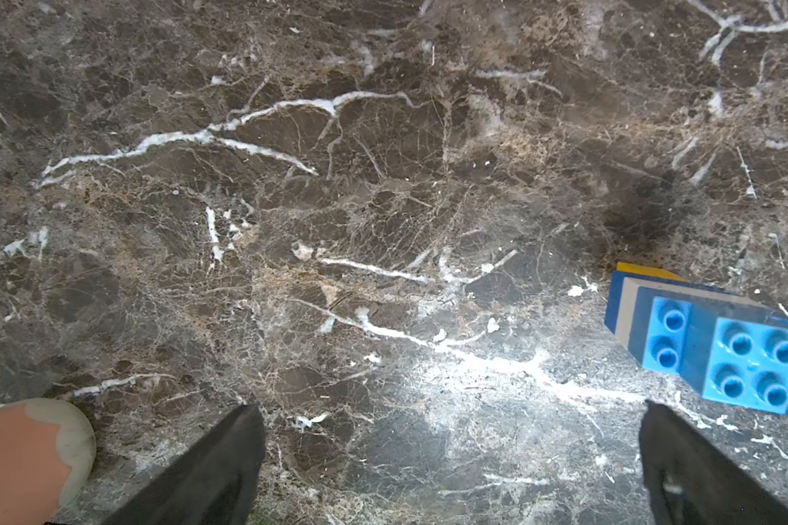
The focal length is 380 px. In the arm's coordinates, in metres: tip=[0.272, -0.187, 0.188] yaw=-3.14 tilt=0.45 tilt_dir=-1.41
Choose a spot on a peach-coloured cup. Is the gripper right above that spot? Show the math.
Peach-coloured cup: pixel (2, 461)
Going straight down, the gripper lands at: (469, 283)
Error right in the image ≈ -0.313 m
Error up in the image ≈ -0.109 m
Image right, in the arm's axes = (cos(yaw), sin(yaw)) = (cos(-3.14), sin(-3.14)) = (-1.000, -0.002)
Image up, in the arm's axes = (-sin(yaw), cos(yaw)) = (0.002, -1.000)
Move = error right × image right + error up × image up = -0.313 × (-1.000, -0.002) + (-0.109) × (0.002, -1.000) = (0.313, 0.110) m
Target = tip + move = (0.272, -0.187) + (0.313, 0.110) = (0.585, -0.077) m
Length of the move = √(0.313² + 0.110²) = 0.332 m
Lined up (within 0.02 m)? 0.332 ≥ 0.02, so no
